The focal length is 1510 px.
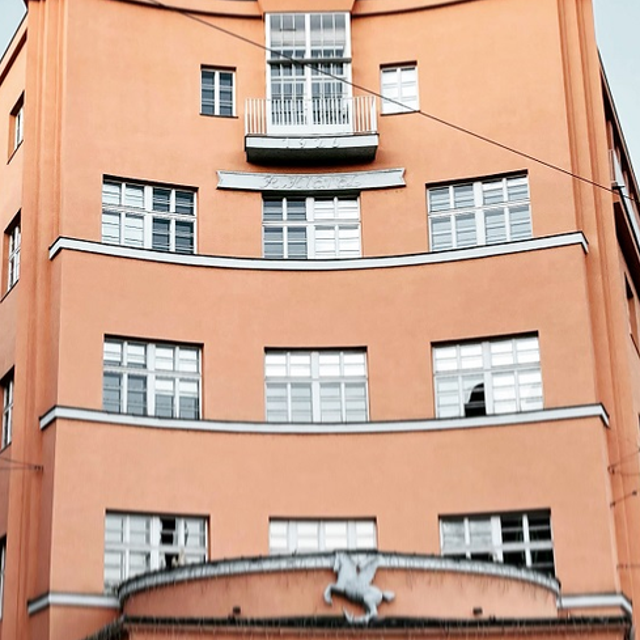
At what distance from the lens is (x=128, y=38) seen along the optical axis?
31.5 metres

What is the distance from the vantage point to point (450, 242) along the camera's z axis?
3069cm

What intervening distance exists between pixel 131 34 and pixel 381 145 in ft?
19.0

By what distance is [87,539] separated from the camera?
27.6 m

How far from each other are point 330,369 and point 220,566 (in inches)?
265

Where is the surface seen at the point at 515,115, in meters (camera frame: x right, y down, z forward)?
(3.93, -4.12, 30.75)

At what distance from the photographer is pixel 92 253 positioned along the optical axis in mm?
29427

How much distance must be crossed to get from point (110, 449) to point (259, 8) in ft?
33.8

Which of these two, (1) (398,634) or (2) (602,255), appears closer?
(1) (398,634)

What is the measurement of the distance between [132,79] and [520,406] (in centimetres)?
1035

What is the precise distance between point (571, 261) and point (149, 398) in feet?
27.9

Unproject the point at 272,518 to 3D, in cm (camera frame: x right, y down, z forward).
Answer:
(-90, 375, 2898)

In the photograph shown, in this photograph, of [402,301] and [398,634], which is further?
[402,301]

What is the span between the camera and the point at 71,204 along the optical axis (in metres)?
29.8

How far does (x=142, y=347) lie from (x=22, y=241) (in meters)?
3.33

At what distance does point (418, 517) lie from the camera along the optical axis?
28.7 metres

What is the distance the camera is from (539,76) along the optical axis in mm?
30874

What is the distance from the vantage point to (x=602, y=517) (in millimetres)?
27660

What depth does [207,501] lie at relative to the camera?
94.1 feet

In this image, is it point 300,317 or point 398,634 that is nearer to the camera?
point 398,634

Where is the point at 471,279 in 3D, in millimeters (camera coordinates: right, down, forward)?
(2952, -802, 29901)
